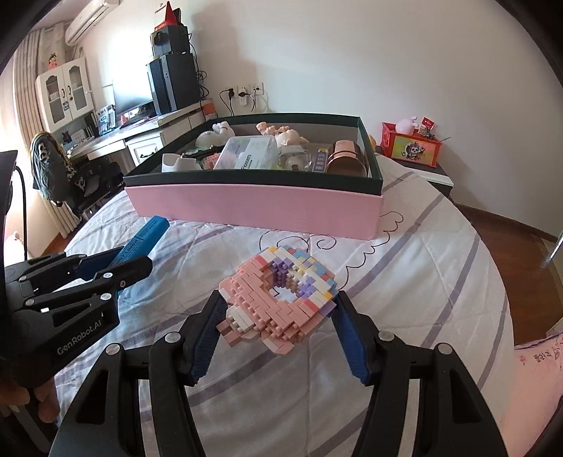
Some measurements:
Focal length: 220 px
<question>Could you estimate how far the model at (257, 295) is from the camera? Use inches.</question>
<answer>Roughly 4.0 in.</answer>
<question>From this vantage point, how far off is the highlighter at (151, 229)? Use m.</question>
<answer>Depth: 0.166 m.</answer>
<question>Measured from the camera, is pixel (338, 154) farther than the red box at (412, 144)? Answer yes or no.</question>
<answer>No.</answer>
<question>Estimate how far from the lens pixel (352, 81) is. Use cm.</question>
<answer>The depth is 94.7 cm.</answer>
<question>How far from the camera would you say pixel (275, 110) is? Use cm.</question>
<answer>It's roughly 119.6 cm from the lens.</answer>
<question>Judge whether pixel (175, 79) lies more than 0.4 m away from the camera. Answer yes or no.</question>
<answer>Yes.</answer>
